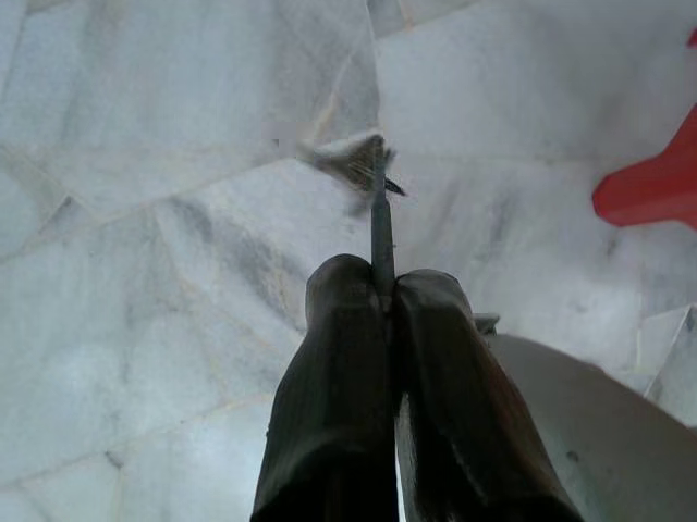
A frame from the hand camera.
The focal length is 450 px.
Please tell me the depth of the surface at x=494, y=277 as seen from the camera. -> The camera is 66.2 centimetres from the surface at x=494, y=277.
The surface at x=183, y=414 — depth? -> The camera is 66.0 centimetres from the surface at x=183, y=414.
Could you estimate how far the surface at x=99, y=216 is from the camera? -> That's 66.2 centimetres.
Determine whether the surface at x=109, y=268 is located at a distance greater than 30 centimetres from the camera. -> Yes.
